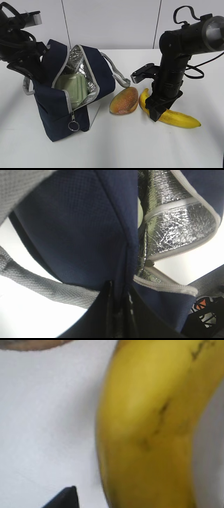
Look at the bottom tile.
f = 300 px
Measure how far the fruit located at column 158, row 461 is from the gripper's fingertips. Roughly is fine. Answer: 0.03 meters
